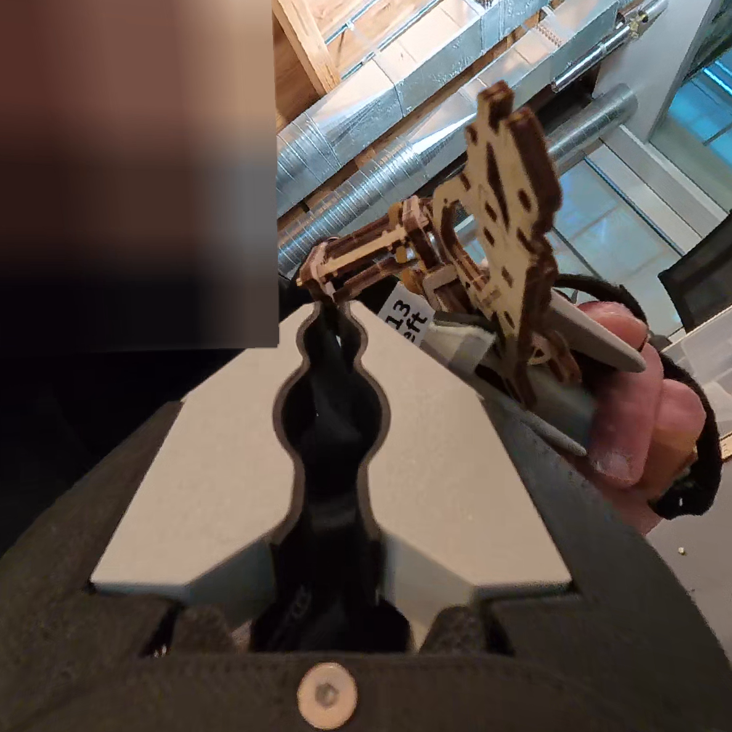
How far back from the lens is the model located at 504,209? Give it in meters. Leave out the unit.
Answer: 0.09
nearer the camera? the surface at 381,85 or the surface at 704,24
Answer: surface at 381,85
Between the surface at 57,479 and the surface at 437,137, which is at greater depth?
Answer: surface at 437,137
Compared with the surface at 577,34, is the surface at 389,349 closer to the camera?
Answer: yes
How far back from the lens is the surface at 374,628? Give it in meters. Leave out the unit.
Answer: 0.28
